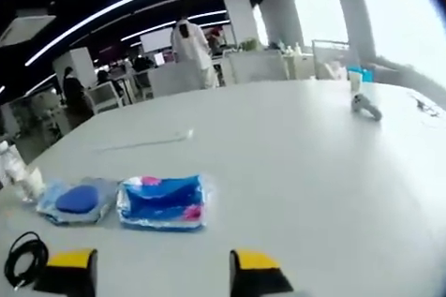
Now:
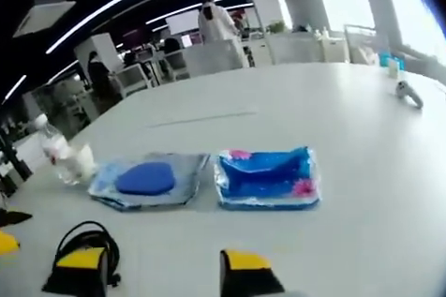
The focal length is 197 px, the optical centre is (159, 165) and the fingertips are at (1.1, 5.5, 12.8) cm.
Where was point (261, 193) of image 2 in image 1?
[154, 216]
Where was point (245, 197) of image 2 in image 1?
[140, 218]
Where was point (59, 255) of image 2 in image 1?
[10, 259]
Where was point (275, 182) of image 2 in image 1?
[169, 206]
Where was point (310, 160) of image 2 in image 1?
[202, 187]
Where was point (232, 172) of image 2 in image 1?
[135, 198]
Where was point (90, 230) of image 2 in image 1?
[32, 239]
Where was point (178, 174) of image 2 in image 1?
[101, 196]
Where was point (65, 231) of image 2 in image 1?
[14, 239]
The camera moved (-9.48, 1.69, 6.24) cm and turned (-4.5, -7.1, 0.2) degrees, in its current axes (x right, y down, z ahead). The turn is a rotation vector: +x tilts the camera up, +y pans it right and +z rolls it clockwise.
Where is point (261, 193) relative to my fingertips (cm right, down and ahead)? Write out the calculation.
Match in image 1: (154, 216)
Lens distortion: too large to triangulate
Estimated depth ≈ 21.2 cm
Right of the camera ≈ 12.3 cm
Down from the camera ≈ 3.4 cm
From the fingertips = (right, down, depth) - fingertips = (12.3, 3.4, 21.2) - (1.1, 5.5, 12.8) = (11.2, -2.1, 8.4) cm
Would the fingertips close on that exact spot? no
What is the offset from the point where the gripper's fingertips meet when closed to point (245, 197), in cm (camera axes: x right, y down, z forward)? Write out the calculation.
Match in image 1: (140, 218)
Lens distortion: too large to triangulate
Estimated depth ≈ 21.8 cm
Right of the camera ≈ 10.4 cm
Down from the camera ≈ 3.8 cm
From the fingertips = (right, down, depth) - fingertips = (10.4, 3.8, 21.8) - (1.1, 5.5, 12.8) = (9.3, -1.7, 9.0) cm
Would the fingertips close on that exact spot? no
